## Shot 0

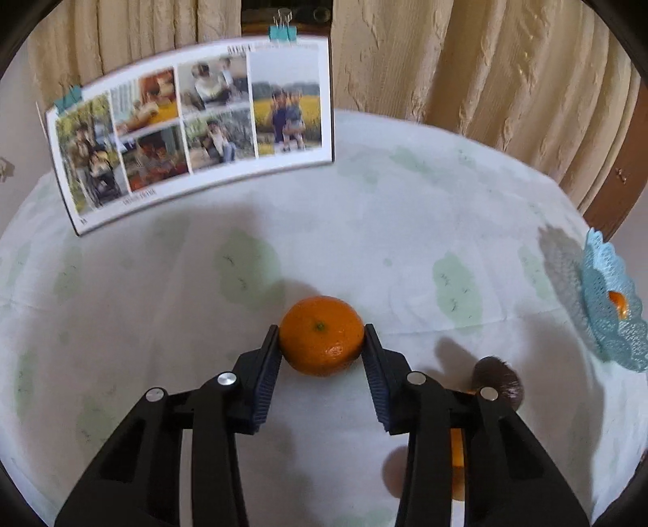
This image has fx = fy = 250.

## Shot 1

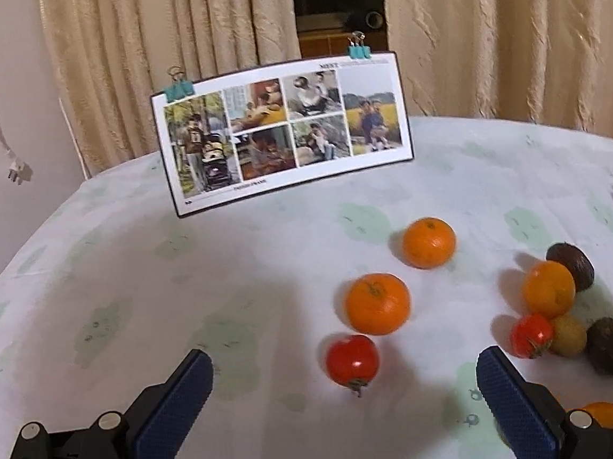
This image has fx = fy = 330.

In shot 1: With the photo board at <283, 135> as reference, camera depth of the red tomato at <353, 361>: closer.
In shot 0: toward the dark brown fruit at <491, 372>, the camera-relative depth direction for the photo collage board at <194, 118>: closer
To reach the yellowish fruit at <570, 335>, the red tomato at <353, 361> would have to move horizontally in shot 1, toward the right.
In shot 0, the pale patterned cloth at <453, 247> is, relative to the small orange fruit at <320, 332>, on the right.
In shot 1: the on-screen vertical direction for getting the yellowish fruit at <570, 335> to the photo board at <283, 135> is up
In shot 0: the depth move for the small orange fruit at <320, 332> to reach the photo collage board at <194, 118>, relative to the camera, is farther
